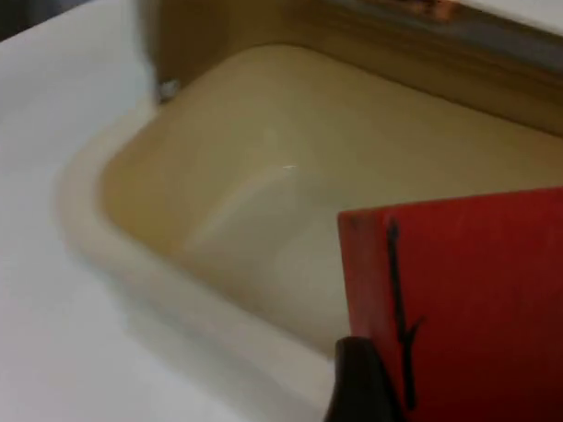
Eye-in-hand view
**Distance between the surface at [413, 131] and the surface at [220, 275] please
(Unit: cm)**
Straight line: 18.6 centimeters.

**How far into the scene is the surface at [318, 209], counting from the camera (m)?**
Around 0.485 meters.

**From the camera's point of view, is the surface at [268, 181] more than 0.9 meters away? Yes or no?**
no

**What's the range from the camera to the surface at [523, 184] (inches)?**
Around 16.2 inches.

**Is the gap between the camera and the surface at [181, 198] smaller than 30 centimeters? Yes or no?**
no

